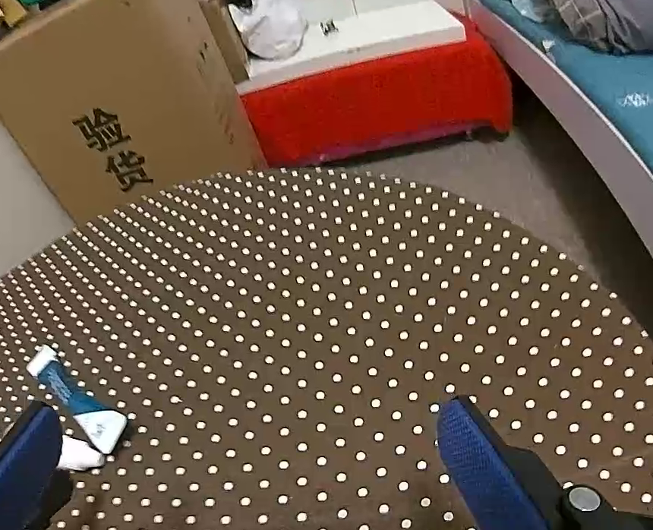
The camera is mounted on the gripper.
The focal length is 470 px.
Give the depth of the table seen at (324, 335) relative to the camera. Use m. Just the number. 0.233
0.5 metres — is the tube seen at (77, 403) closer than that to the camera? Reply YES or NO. YES
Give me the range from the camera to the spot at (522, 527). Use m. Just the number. 0.073
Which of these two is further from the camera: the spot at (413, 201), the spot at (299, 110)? spot at (299, 110)
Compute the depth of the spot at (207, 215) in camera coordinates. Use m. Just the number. 0.322
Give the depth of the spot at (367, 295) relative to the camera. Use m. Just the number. 0.243
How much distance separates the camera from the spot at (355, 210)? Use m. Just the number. 0.288
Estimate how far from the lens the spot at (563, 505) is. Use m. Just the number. 0.071
